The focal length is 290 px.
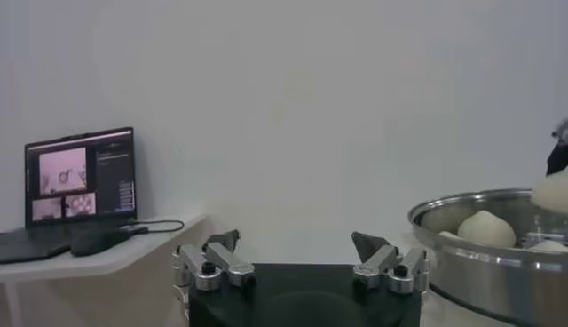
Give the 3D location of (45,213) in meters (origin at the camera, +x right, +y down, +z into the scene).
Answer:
(-0.695, 0.142, 0.837)

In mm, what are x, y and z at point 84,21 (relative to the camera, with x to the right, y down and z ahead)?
(-610, -434, 878)

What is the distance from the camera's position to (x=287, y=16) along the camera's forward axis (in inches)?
29.36

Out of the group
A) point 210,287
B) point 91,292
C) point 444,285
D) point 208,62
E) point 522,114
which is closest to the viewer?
point 210,287

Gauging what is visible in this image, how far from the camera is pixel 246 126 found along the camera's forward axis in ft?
2.532

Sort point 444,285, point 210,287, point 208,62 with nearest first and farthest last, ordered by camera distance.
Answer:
point 210,287 → point 444,285 → point 208,62

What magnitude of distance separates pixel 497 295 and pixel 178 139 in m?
0.758

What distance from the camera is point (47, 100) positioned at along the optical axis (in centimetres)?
91.1

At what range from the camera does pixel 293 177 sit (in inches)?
29.51

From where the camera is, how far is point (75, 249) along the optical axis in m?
0.517

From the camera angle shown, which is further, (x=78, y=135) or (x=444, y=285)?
(x=78, y=135)

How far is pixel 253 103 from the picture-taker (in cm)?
76.7

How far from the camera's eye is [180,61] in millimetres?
809

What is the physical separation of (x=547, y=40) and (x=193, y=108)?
836mm

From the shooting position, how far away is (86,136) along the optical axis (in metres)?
0.832

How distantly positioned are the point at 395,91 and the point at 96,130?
855 mm

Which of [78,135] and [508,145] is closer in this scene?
[508,145]

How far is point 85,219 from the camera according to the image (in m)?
0.803

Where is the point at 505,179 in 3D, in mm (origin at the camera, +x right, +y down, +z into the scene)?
(485, 31, 637)

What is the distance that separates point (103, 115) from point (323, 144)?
2.164 ft

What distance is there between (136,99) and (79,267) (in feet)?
1.735

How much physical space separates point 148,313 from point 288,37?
34.19 inches

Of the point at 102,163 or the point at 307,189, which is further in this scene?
the point at 102,163
